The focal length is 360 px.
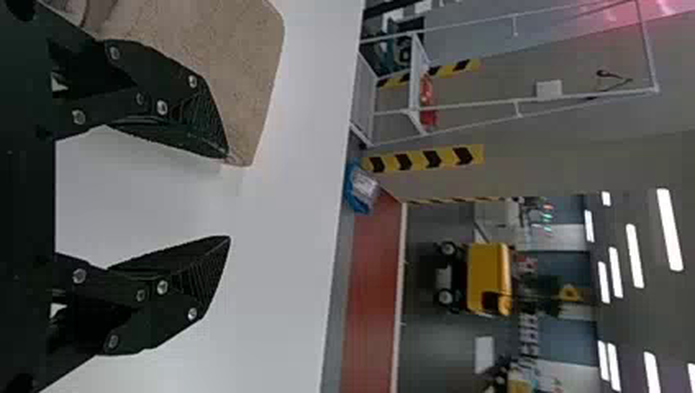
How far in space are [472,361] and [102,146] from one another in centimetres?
607.9

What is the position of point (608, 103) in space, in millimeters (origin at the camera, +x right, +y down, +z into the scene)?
(1347, -479, 1855)

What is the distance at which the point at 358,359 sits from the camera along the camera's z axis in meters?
2.264

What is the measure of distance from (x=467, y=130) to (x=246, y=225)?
6.649 feet

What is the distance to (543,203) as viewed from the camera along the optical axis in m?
10.703

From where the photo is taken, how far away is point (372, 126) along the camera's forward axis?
248.1 cm

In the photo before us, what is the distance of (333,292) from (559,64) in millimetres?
1855

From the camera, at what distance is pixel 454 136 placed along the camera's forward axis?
2.221 metres

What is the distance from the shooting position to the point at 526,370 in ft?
27.110

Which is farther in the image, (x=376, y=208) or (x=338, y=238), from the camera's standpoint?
(x=376, y=208)

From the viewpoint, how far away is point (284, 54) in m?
0.460

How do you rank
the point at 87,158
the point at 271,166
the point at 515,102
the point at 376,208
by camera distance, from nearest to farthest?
1. the point at 87,158
2. the point at 271,166
3. the point at 515,102
4. the point at 376,208

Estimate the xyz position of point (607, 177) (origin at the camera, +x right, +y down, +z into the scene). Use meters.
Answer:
(1.566, -0.107, 2.170)

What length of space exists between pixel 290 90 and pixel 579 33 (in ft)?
7.343

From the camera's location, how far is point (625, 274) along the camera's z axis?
7.520m

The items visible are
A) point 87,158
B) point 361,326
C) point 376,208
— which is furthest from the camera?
point 376,208

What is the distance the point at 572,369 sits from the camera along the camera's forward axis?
9049 mm

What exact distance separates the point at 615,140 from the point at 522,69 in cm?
67.4

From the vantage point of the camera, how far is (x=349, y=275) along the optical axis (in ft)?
7.338

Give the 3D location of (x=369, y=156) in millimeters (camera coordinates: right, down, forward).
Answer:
(115, -263, 2428)

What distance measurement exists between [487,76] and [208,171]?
7.407 feet

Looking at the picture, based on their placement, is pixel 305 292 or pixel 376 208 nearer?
pixel 305 292
